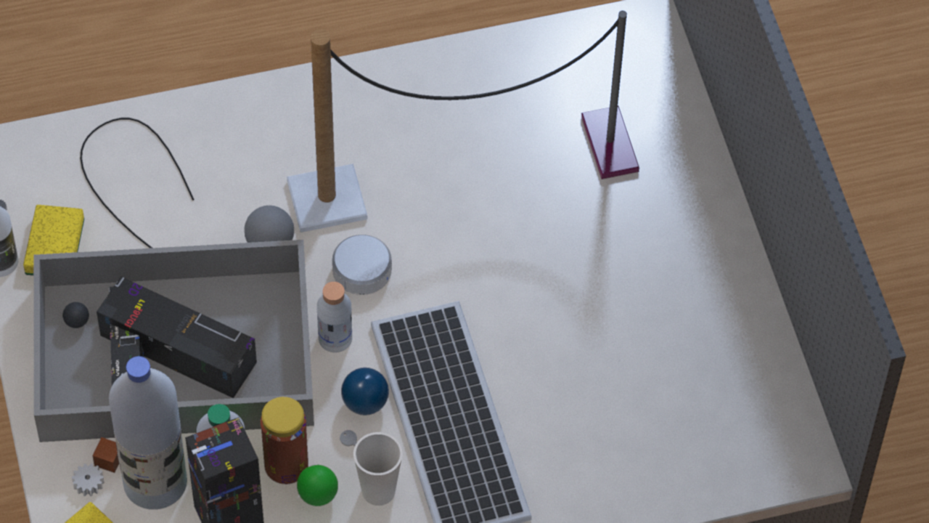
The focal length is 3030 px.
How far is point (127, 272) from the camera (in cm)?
430.7
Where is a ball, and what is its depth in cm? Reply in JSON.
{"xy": [75, 314], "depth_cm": 425.7}
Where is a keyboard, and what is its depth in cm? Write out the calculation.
Location: (450, 418)
Edge pixels: (405, 435), (494, 407)
Size in the image = √((494 - 405)² + (435 - 407)²) = 93 px
True size ≈ 13.1 cm
Distance = focal length × true size / size in the image = 3030 × 13.1 / 93 = 426.8 cm
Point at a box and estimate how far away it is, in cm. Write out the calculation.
Location: (180, 337)
Edge pixels: (103, 302), (250, 371)
Size in the image = √((250 - 103)² + (371 - 302)²) = 162 px
True size ≈ 22.7 cm
Distance = focal length × true size / size in the image = 3030 × 22.7 / 162 = 424.6 cm
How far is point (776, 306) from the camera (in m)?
4.326
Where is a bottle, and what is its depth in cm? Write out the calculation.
Location: (148, 436)
Edge pixels: (115, 437), (180, 428)
Size in the image = √((180 - 115)² + (437 - 428)²) = 66 px
True size ≈ 8.6 cm
Distance = focal length × true size / size in the image = 3030 × 8.6 / 66 = 394.8 cm
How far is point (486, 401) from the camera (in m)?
4.220
